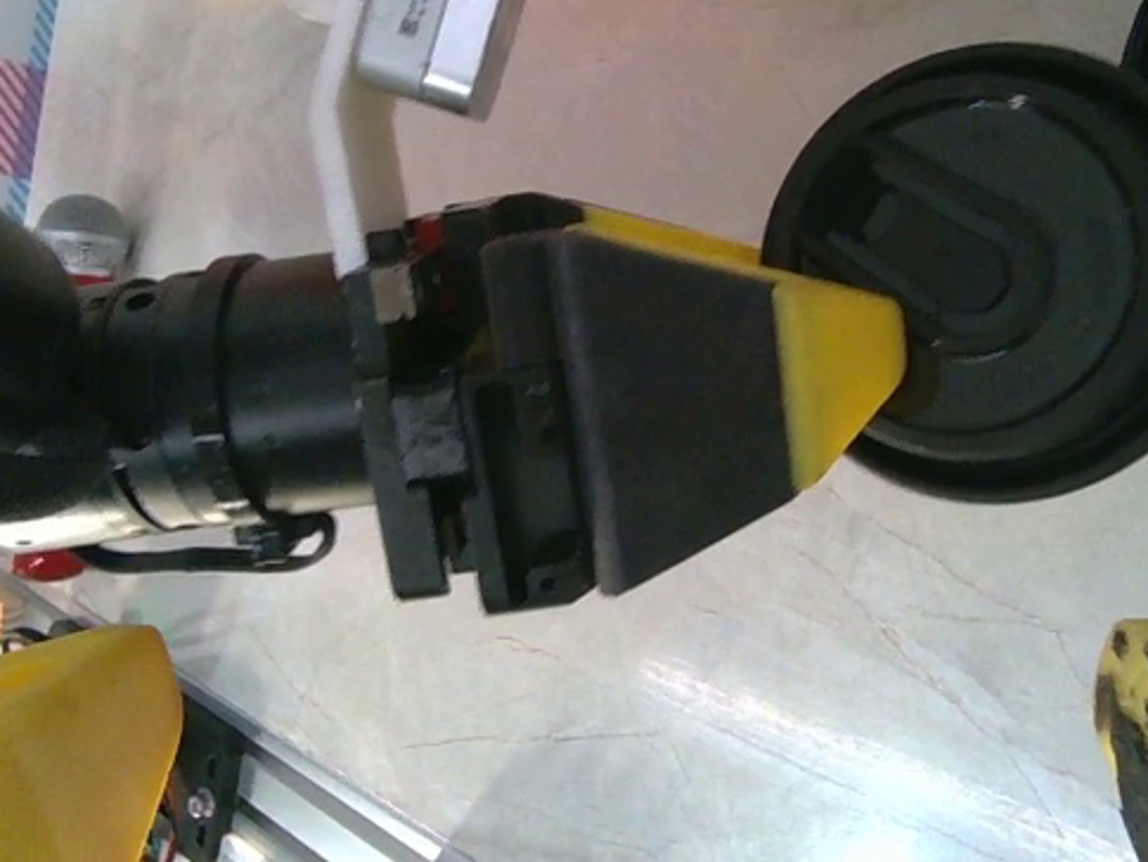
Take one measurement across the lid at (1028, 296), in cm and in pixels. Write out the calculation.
True span: about 8.6 cm
Edge pixels: (916, 59), (1112, 472)
Span in pixels = sqrt((1112 - 916)^2 + (472 - 59)^2) = 457 px
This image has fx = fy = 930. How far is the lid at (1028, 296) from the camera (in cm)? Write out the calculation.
Distance from the camera = focal length * true span / span in pixels = 930 * 8.6 / 457 = 17.5 cm
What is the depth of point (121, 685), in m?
0.084
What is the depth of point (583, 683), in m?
0.355
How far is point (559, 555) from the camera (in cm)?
15.5
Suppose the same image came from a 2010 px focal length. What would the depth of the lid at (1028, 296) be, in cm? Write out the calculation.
Distance from the camera = focal length * true span / span in pixels = 2010 * 8.6 / 457 = 37.8 cm
